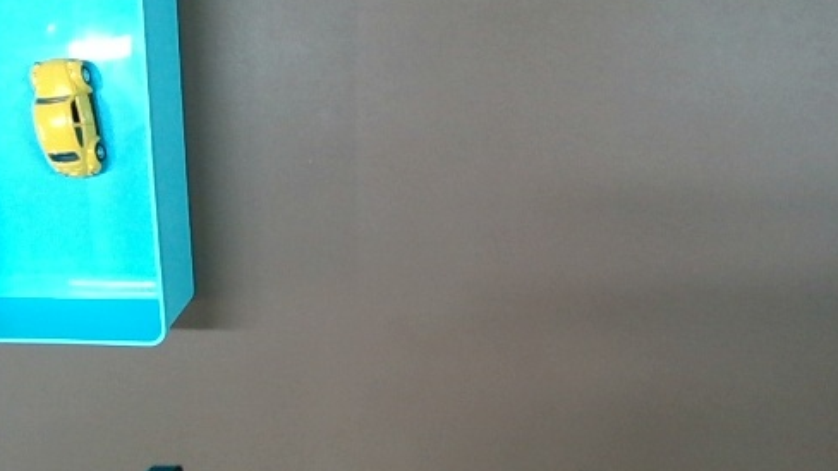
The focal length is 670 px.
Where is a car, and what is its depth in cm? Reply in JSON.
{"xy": [67, 117], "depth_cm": 57.9}
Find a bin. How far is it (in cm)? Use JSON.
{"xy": [176, 129], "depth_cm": 59.4}
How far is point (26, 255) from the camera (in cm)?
64.7
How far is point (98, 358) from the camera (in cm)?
66.9
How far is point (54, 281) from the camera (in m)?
0.65
